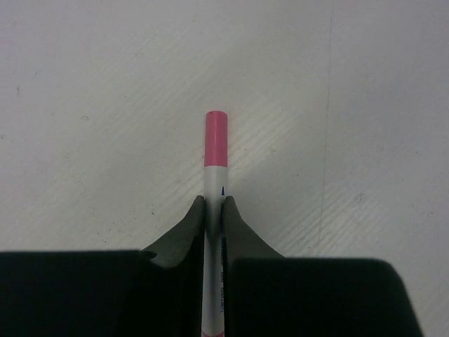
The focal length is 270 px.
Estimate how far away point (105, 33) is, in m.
0.161
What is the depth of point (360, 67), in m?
0.153
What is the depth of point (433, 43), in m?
0.152
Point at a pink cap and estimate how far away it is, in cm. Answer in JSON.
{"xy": [215, 152], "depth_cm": 14.6}
